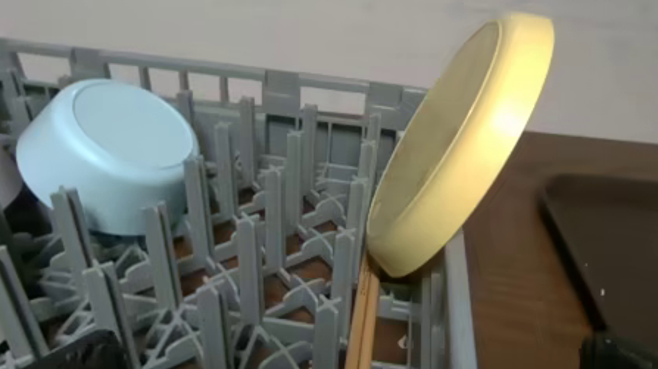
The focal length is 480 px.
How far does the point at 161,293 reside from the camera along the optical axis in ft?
0.962

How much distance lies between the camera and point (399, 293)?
12.75 inches

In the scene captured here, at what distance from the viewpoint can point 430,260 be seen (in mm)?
271

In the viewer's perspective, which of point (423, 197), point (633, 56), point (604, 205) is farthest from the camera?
point (633, 56)

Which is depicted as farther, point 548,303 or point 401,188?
point 548,303

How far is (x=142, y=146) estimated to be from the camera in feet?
1.070

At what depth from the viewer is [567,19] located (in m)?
0.540

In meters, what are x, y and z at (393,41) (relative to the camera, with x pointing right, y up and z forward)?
(0.078, 0.172, 0.575)

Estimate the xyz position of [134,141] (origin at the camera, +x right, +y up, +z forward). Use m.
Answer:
(-0.129, 0.029, 0.325)

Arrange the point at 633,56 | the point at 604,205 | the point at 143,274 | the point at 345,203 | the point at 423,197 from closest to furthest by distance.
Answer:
the point at 423,197 → the point at 143,274 → the point at 345,203 → the point at 604,205 → the point at 633,56

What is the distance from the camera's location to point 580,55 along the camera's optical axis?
557mm

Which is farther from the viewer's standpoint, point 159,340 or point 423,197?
point 159,340

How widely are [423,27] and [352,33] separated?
84mm

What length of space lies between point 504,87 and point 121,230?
25.4 cm

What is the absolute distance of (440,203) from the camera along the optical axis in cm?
23.0

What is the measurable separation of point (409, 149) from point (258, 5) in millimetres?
336

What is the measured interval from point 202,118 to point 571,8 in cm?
42.7

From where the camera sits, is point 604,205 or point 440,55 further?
point 440,55

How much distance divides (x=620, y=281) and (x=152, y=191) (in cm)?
35.2

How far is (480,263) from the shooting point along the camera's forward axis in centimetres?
37.4

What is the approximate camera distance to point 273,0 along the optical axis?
1.863 ft

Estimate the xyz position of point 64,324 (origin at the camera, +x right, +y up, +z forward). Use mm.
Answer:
(-163, -86, 299)

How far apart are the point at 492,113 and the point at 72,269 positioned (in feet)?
0.847
